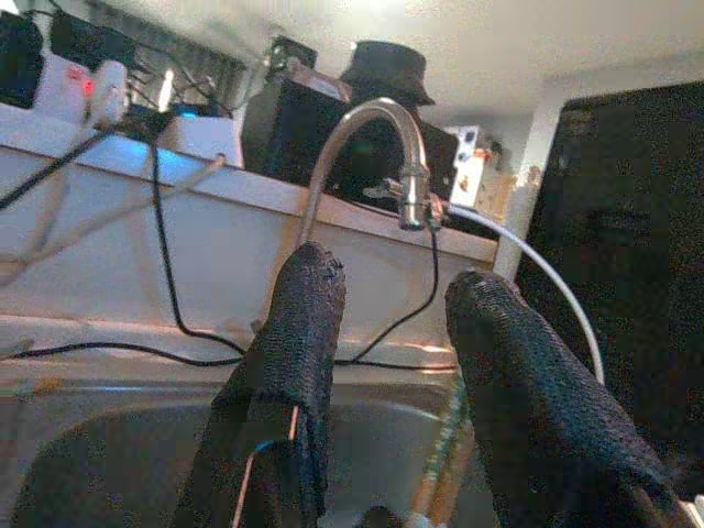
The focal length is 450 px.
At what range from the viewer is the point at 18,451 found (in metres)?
0.330

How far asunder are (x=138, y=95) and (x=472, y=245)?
0.524 m

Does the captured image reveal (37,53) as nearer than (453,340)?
No

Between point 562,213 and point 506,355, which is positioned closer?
point 506,355

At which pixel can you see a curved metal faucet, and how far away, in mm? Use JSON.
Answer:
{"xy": [414, 185], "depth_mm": 389}

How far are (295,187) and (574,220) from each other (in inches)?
14.94

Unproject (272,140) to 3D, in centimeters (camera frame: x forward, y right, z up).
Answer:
(60.5, -11.4, 17.7)

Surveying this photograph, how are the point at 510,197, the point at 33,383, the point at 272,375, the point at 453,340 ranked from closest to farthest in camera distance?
the point at 272,375 → the point at 453,340 → the point at 33,383 → the point at 510,197

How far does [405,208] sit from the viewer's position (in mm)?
390

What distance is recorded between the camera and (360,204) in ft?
1.953

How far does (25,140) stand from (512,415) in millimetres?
476

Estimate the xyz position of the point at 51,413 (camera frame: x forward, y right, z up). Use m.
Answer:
(0.380, -0.261, -0.122)

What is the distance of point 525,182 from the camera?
68.5 cm

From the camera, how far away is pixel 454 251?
0.723 meters

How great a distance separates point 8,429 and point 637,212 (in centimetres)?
67.6

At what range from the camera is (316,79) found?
2.060 ft

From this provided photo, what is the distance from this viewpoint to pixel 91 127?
16.65 inches

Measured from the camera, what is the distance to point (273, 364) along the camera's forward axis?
65 millimetres
